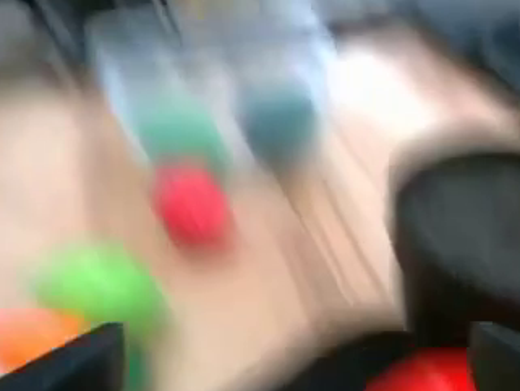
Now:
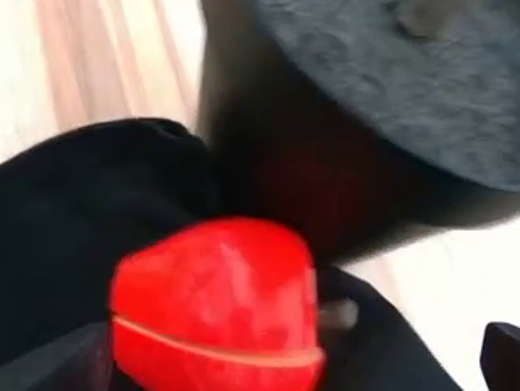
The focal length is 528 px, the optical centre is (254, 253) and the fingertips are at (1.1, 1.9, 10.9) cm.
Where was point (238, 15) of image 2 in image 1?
[415, 255]
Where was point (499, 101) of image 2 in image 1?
out of view
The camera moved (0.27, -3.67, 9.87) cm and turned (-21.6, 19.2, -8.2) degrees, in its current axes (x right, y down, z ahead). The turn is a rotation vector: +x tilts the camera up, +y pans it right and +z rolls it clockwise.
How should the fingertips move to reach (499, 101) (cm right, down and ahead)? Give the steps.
Match in image 1: out of view, so can't triangulate
Depth ≈ 14.4 cm
Right of the camera = (x - centre x) × depth / focal length = (499 - 254) × 14.4 / 528 = 6.7 cm
Down from the camera = (y - centre y) × depth / focal length = (101 - 253) × 14.4 / 528 = -4.1 cm
From the fingertips = (right, down, depth) - fingertips = (6.7, -4.1, 14.4) - (1.1, 1.9, 10.9) = (5.6, -6.0, 3.5) cm
Would the fingertips close on that exact spot? no
